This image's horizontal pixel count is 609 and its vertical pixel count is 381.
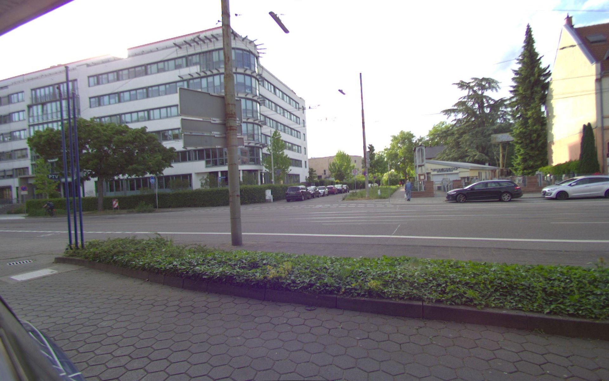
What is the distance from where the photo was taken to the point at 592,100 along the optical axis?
26926 mm

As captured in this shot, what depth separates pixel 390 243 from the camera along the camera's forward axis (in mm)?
9096

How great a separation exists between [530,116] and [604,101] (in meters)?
12.8

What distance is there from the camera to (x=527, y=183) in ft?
89.2

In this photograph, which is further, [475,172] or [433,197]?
[475,172]

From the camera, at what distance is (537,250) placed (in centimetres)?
702

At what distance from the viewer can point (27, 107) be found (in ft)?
169

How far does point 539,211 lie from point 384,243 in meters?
9.33

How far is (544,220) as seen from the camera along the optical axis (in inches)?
449

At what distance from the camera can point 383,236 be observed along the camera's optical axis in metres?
10.2

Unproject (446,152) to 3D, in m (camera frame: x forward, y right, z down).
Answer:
(74.82, 34.66, -8.52)

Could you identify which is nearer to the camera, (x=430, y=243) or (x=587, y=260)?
(x=587, y=260)

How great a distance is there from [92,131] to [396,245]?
31.0 meters

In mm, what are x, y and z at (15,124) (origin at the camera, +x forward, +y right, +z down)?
(53597, -48226, -10692)

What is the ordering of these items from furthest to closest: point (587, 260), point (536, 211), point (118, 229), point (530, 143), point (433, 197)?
point (530, 143) > point (433, 197) > point (118, 229) > point (536, 211) > point (587, 260)

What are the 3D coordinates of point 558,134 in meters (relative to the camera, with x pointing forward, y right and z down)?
(34.60, 28.22, -5.88)

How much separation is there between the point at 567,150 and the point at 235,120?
122ft

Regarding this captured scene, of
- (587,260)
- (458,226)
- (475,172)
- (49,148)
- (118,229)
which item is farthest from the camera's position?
(475,172)

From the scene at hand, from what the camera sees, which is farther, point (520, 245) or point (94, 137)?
point (94, 137)

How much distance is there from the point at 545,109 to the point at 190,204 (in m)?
42.5

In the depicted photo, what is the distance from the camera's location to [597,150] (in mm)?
26242

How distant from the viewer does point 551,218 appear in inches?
466

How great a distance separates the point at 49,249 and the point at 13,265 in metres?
2.96
